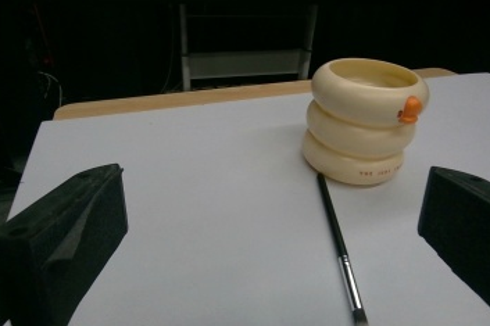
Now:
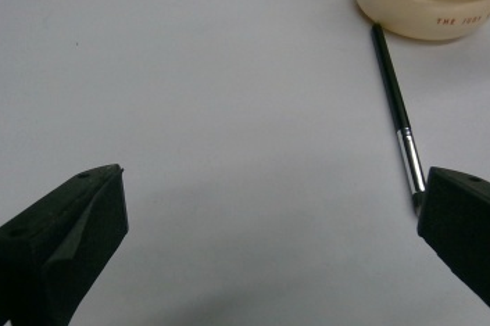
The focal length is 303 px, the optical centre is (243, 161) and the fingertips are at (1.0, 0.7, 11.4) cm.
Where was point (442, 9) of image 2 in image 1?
[362, 165]
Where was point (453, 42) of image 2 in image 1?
[377, 186]
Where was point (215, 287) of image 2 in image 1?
out of view
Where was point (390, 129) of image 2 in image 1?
[333, 256]
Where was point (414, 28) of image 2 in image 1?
[346, 177]
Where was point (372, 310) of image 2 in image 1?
out of view
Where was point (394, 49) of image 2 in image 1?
[333, 191]
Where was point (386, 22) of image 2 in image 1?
[326, 172]
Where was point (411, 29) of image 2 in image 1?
[344, 177]
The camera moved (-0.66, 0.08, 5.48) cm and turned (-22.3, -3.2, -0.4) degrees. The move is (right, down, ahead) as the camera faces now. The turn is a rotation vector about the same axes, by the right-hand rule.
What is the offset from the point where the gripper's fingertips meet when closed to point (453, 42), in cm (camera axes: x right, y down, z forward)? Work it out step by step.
In image 1: (377, 186)
Lens distortion: small
With the camera's turn undone = (377, 186) rotated by (22.3, 3.2, 0.4) degrees = (405, 65)
Disparity in x = 405 − 453 = -48 px
Pixels from centre = 405 − 243 = 162 px
Depth = (focal length × move right − pixels from centre × move ahead) / disparity = (303 × (-0.66) − 162 × 5.48) / (-48) = (-199.98 − 887.76) / (-48) = -1087.74 / (-48) = 22.7 cm
Right of the camera ≈ 15.9 cm
Down from the camera ≈ -9.1 cm
Offset = (right, down, depth) − fingertips = (15.9, -9.1, 22.7) − (1.0, 0.7, 11.4) = (14.9, -9.8, 11.3) cm
Between the fingers? no
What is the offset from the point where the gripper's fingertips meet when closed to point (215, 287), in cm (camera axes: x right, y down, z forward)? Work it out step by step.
In image 1: out of view, so can't triangulate
Depth ≈ 13.0 cm
Right of the camera = (x − centre x) × depth / focal length = (215 − 243) × 13.0 / 303 = -1.2 cm
Down from the camera = (y − centre y) × depth / focal length = (287 − 161) × 13.0 / 303 = 5.4 cm
Offset = (right, down, depth) − fingertips = (-1.2, 5.4, 13.0) − (1.0, 0.7, 11.4) = (-2.2, 4.7, 1.6) cm
Between the fingers? no
